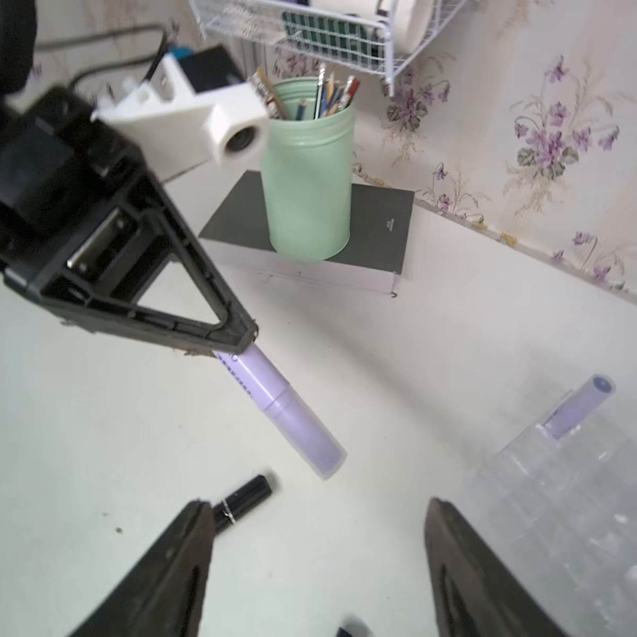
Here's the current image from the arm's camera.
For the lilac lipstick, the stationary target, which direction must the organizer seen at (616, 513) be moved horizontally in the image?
left

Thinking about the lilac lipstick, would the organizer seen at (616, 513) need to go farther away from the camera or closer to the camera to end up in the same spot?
closer

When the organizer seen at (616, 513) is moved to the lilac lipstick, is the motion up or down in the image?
up

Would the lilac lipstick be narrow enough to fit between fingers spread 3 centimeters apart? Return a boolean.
true

